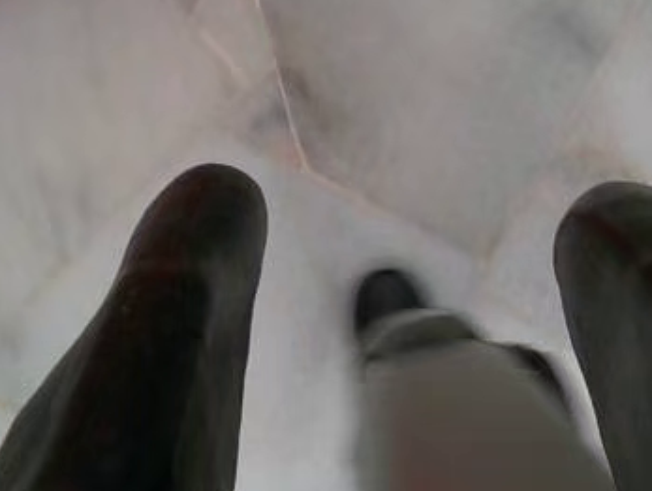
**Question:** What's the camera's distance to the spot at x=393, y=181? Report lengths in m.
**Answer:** ~0.610 m.

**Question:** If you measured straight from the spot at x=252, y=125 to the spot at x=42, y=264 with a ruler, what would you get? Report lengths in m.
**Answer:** ~0.210 m.

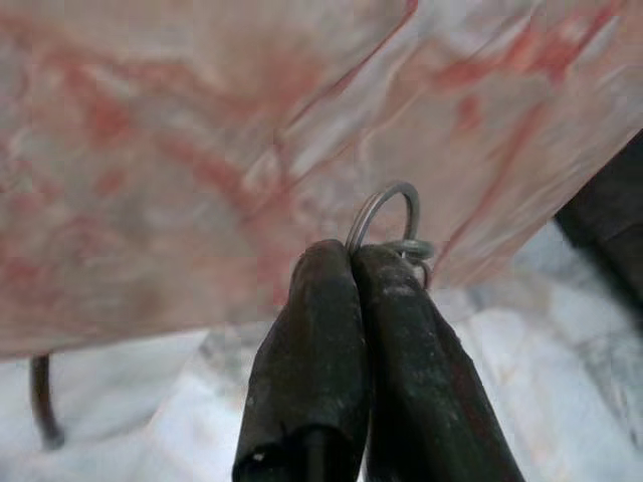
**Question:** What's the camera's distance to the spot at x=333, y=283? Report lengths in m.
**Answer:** ~0.070 m.

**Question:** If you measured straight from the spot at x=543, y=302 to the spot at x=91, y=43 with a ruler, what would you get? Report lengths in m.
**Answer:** ~0.916 m.

